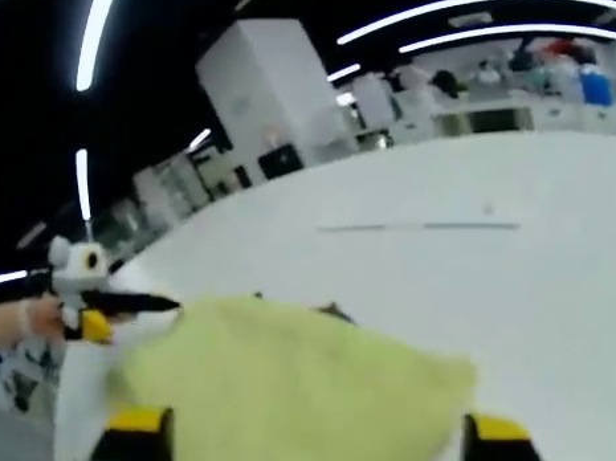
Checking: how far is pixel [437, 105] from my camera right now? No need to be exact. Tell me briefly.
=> Pixel [437, 105] lies at roughly 212 cm from the camera.
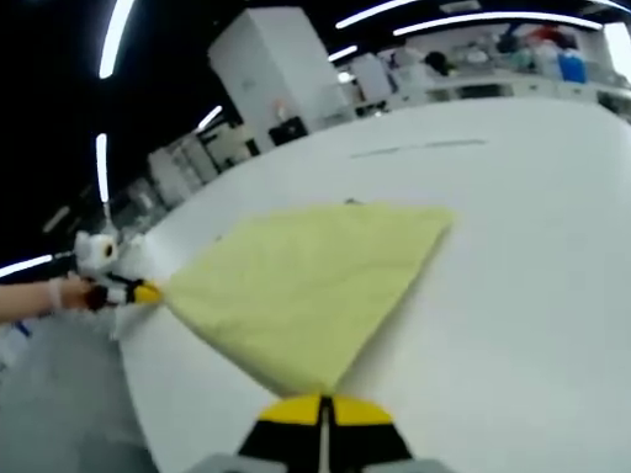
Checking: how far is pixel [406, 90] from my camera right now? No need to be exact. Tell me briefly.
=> Pixel [406, 90] lies at roughly 203 cm from the camera.
